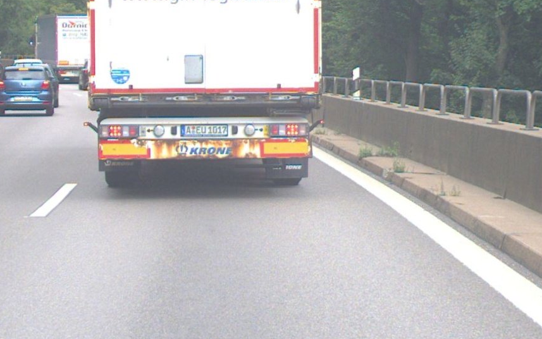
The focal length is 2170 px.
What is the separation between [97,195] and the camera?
2474 cm

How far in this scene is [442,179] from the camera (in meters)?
25.5

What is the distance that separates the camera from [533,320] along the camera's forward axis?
501 inches

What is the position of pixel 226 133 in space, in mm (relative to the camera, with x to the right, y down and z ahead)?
(-485, -383, 23309)

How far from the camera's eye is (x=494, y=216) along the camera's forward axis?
63.7ft

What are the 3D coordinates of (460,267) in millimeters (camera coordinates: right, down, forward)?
(1391, 713, 16010)

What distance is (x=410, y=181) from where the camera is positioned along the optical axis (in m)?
27.1

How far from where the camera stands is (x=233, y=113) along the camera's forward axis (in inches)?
1053

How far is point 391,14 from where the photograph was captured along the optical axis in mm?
78425

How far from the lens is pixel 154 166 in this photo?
2535 centimetres

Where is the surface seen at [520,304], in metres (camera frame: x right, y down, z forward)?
(1.55, 0.83, 13.53)

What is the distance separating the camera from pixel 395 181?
27077 millimetres
